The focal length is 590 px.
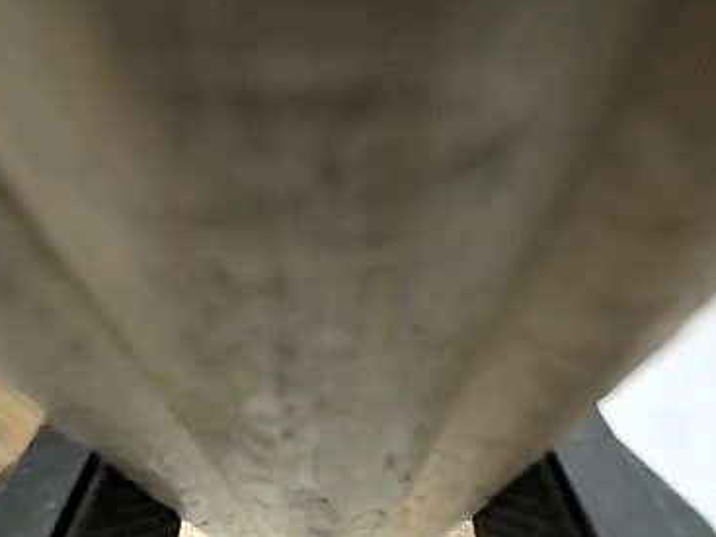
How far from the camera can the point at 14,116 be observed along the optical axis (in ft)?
0.11

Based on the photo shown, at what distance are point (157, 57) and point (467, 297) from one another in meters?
0.03

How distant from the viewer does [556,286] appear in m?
0.05

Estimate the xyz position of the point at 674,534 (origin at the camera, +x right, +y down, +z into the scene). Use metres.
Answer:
(0.031, 0.026, 0.059)

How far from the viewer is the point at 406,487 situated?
0.230 feet

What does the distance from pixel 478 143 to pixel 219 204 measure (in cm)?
1.6

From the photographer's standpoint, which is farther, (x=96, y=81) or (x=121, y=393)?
(x=121, y=393)

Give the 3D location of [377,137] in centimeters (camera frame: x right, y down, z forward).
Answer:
(0.1, -0.8, 3.5)

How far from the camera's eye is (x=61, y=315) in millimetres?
44

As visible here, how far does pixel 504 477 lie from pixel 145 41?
0.06 m

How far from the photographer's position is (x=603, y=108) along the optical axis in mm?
36

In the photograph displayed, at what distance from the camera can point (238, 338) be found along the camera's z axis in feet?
0.15

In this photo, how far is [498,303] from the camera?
47 mm

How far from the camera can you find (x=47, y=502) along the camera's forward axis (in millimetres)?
58

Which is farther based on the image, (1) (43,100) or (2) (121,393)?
(2) (121,393)

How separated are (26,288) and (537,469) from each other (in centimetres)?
5.5

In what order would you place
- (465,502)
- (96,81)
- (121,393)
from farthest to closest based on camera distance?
(465,502) > (121,393) > (96,81)

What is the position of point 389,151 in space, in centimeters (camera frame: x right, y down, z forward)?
(0.2, -0.7, 3.6)

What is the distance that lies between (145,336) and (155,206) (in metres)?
0.01

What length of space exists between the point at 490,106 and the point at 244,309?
22mm

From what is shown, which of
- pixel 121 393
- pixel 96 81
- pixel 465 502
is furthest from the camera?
pixel 465 502

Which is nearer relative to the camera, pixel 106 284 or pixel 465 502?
pixel 106 284

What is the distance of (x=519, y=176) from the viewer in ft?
0.12
